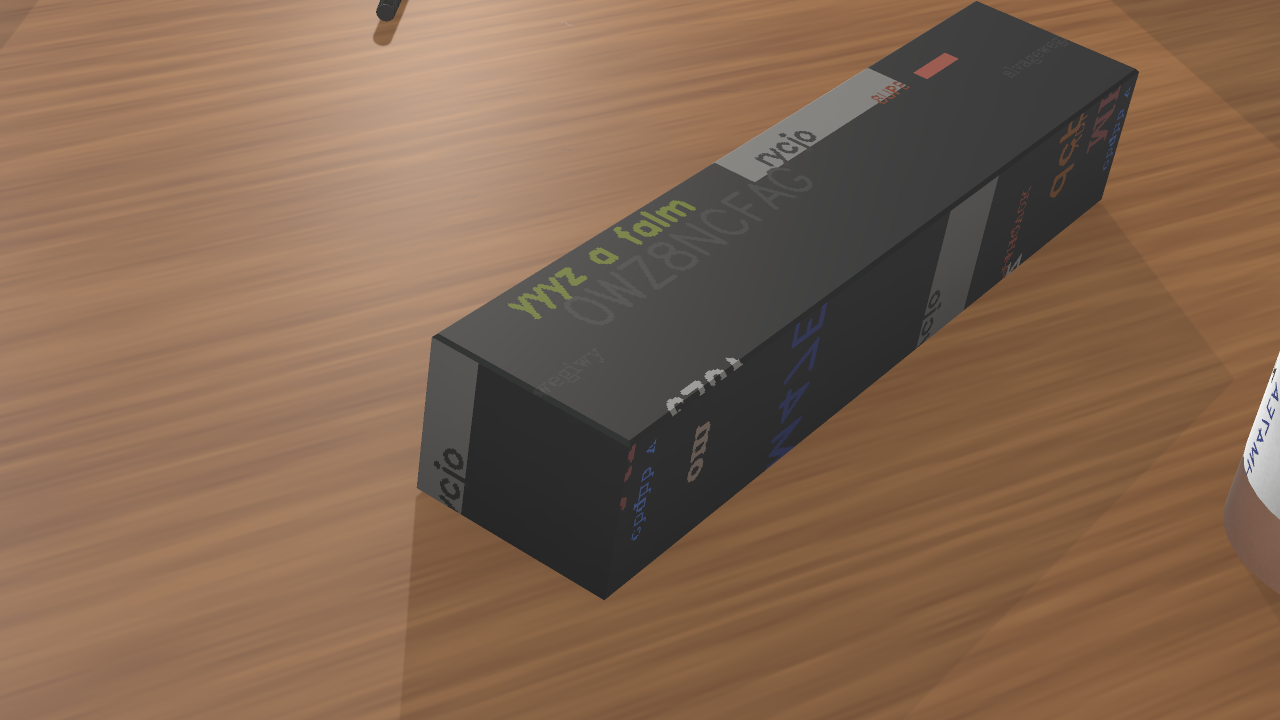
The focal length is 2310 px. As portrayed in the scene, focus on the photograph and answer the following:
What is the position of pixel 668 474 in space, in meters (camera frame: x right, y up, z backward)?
(0.005, -0.021, -0.422)

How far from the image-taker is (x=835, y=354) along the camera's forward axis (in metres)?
0.465

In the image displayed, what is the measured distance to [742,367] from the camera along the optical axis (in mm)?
428

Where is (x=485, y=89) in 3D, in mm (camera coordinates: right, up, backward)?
(-38, 67, -572)

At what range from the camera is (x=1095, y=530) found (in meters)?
0.461

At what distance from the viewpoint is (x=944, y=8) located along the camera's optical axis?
25.34 inches

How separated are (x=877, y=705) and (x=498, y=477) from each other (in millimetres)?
81

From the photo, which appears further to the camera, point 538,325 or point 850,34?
point 850,34

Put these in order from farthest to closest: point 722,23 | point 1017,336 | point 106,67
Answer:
point 722,23
point 106,67
point 1017,336

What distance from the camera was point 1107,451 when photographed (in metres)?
0.484

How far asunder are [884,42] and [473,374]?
0.791ft

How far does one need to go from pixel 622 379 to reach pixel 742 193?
0.074m

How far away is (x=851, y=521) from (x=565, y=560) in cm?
6.2

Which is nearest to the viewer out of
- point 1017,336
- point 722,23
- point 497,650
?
point 497,650

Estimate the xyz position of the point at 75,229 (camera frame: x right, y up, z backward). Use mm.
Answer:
(-122, 28, -499)

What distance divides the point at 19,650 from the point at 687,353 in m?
0.130

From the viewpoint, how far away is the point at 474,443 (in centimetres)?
42.7

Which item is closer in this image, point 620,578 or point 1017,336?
point 620,578

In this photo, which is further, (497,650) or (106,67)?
(106,67)

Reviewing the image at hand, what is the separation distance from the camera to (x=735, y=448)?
44.3 centimetres

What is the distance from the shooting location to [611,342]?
1.399ft

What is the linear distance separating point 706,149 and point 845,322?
4.46 inches

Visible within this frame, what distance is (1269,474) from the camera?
1.471 feet
